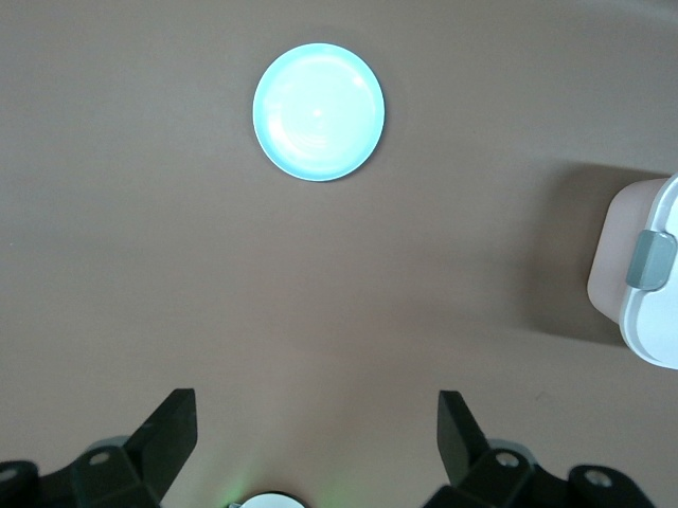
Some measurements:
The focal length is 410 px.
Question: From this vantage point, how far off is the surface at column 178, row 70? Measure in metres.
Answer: 0.591 m.

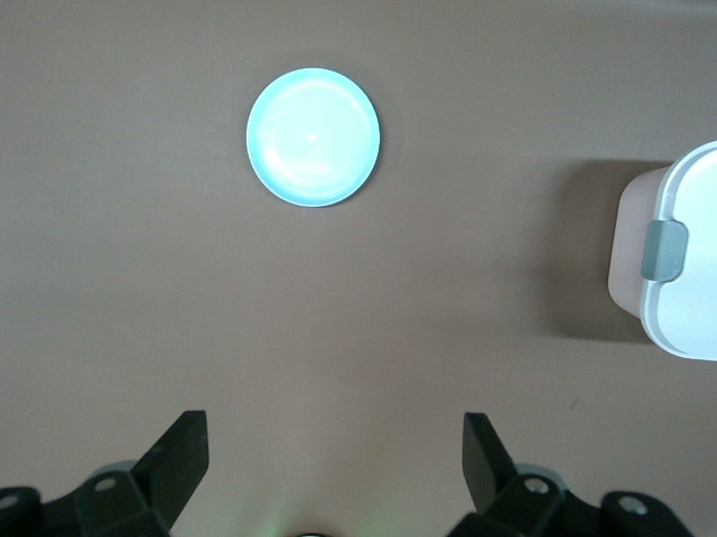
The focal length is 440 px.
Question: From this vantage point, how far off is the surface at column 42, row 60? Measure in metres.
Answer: 0.617 m.

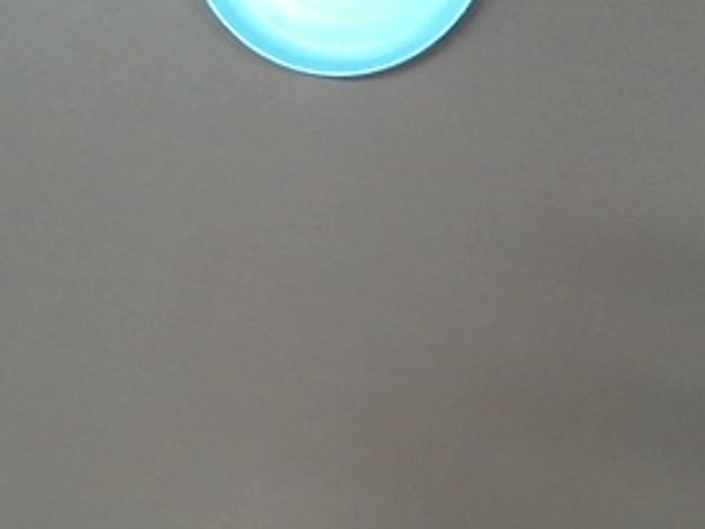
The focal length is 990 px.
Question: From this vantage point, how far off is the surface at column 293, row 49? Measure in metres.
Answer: 0.600 m.

